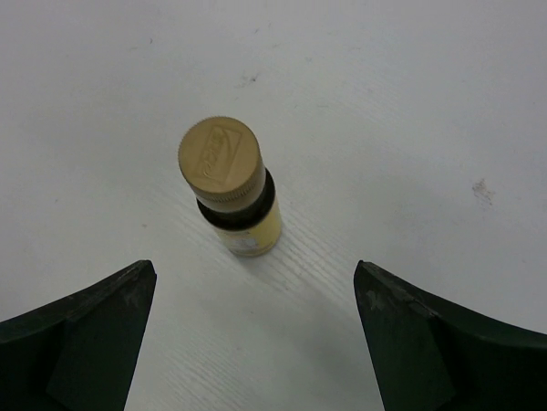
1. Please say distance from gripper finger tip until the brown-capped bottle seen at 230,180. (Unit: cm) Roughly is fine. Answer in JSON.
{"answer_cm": 5}
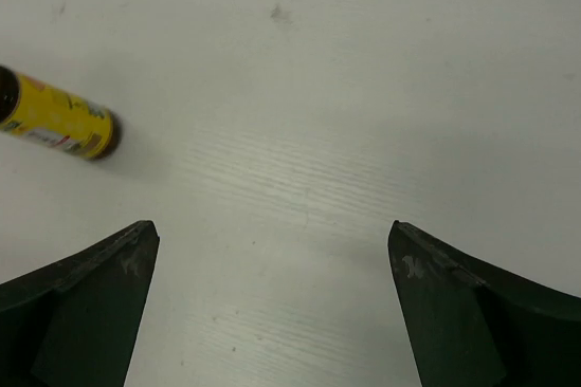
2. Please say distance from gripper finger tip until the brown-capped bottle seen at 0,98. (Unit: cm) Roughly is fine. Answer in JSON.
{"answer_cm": 17}
